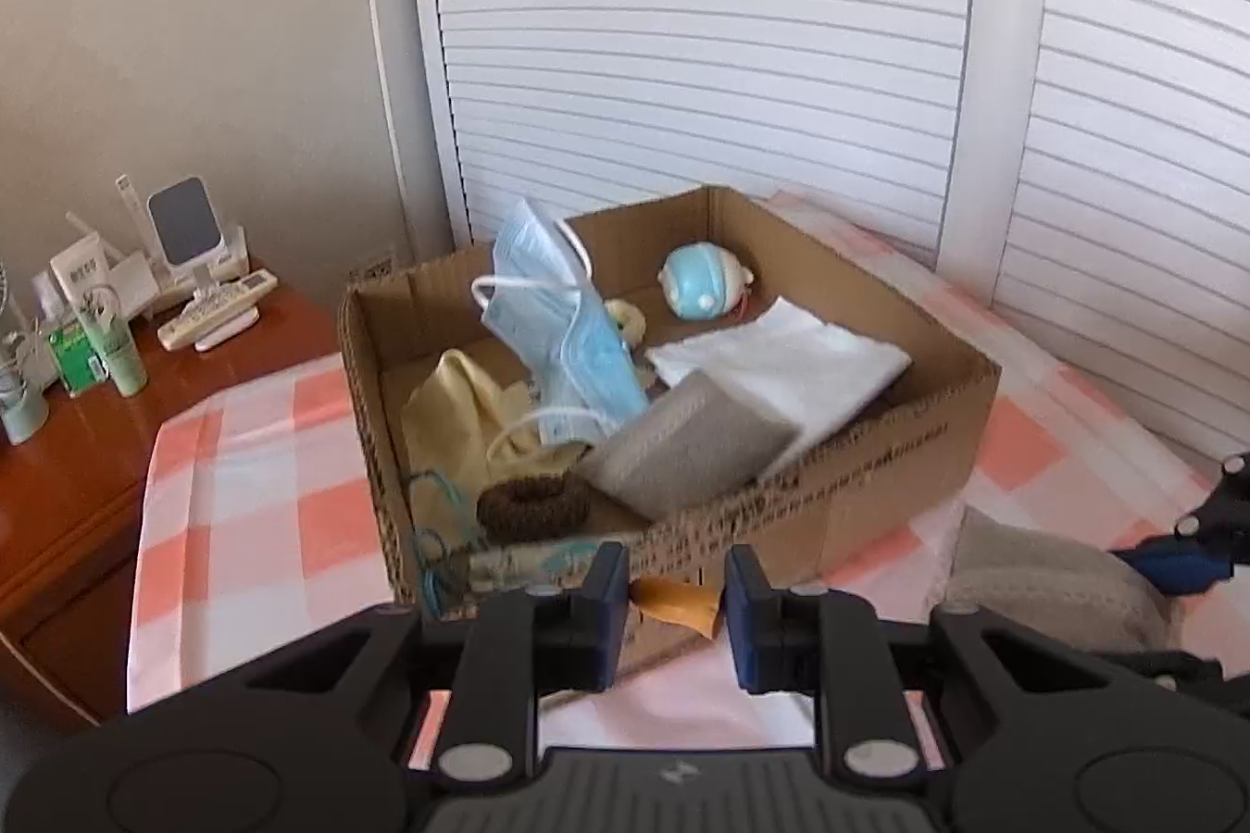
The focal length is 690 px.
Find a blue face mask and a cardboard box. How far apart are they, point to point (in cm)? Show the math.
Blue face mask: pixel (544, 306), depth: about 32.7 cm
Cardboard box: pixel (909, 453), depth: about 26.4 cm
Difference across the image: about 17.0 cm
Depth difference = 32.7 - 26.4 = 6.3 cm
Distance = sqrt(difference across the image^2 + depth difference^2) = sqrt(17.0^2 + 6.3^2) = 18.1 cm
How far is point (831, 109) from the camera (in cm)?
53.5
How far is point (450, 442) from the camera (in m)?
0.315
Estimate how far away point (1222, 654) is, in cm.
22.6
